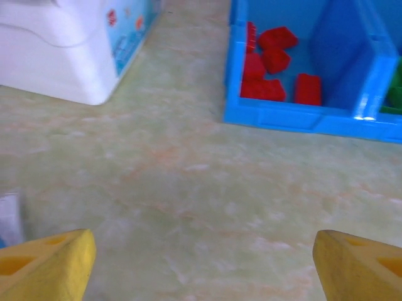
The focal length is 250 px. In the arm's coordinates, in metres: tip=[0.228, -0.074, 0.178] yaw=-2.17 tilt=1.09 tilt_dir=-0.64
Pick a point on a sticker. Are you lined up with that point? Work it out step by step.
Sticker: at (128, 34)
Going straight down, the gripper lands at: (190, 276)
Error right in the picture: about -0.100 m
Error up in the picture: about 0.292 m
Picture right, in the arm's axes = (cos(yaw), sin(yaw)) = (cos(-2.17), sin(-2.17)) = (-0.564, -0.826)
Picture up, in the arm's axes = (-sin(yaw), cos(yaw)) = (0.826, -0.564)
Move = error right * picture right + error up * picture up = -0.100 * (-0.564, -0.826) + 0.292 * (0.826, -0.564) = (0.298, -0.082) m
Target = tip + move = (0.228, -0.074) + (0.298, -0.082) = (0.526, -0.156) m
Length of the move = sqrt(0.298^2 + (-0.082)^2) = 0.309 m
Lined up (within 0.02 m)? 0.309 >= 0.02, so no
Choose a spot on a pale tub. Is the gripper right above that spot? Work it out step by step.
Pale tub: at (56, 56)
Going straight down, the gripper lands at: (190, 276)
Error right in the picture: about -0.154 m
Error up in the picture: about 0.197 m
Picture right, in the arm's axes = (cos(yaw), sin(yaw)) = (cos(-2.17), sin(-2.17)) = (-0.564, -0.826)
Picture up, in the arm's axes = (-sin(yaw), cos(yaw)) = (0.826, -0.564)
Move = error right * picture right + error up * picture up = -0.154 * (-0.564, -0.826) + 0.197 * (0.826, -0.564) = (0.250, 0.016) m
Target = tip + move = (0.228, -0.074) + (0.250, 0.016) = (0.478, -0.058) m
Length of the move = sqrt(0.250^2 + 0.016^2) = 0.251 m
Lined up (within 0.02 m)? 0.251 >= 0.02, so no
